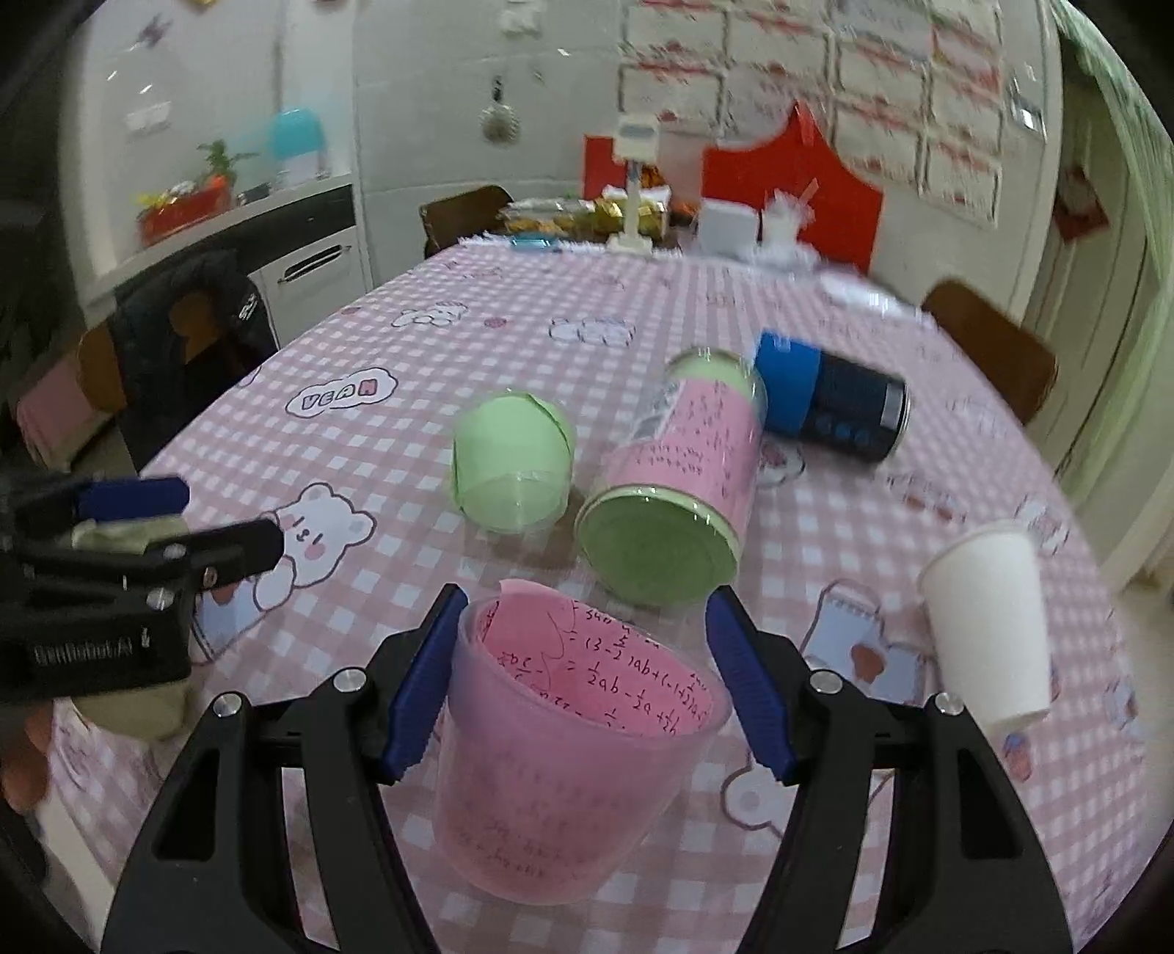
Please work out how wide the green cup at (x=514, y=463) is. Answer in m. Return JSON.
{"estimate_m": 0.057}
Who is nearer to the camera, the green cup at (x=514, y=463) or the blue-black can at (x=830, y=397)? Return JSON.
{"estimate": "green cup"}
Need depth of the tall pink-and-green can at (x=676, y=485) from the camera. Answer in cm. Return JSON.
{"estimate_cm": 15.9}
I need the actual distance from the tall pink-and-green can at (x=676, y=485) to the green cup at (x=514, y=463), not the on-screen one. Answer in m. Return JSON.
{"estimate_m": 0.071}
